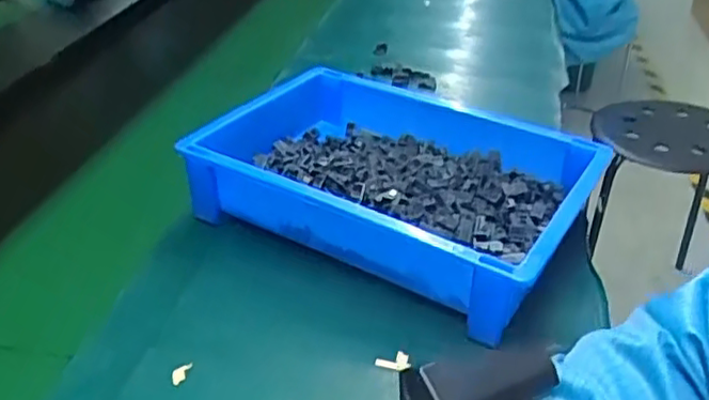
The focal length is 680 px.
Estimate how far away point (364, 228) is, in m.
0.543
